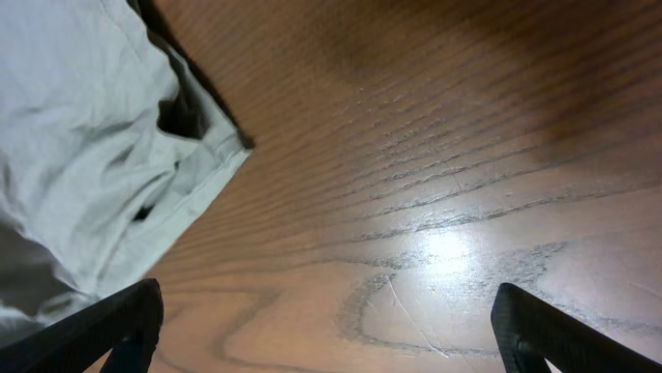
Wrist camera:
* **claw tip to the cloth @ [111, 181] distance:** 23.9 cm.
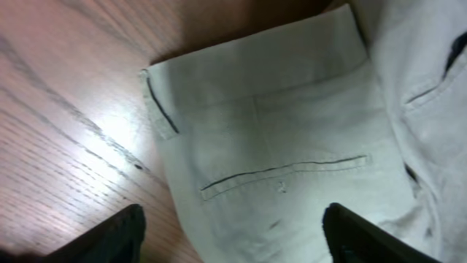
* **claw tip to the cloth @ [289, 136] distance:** 12.8 cm.
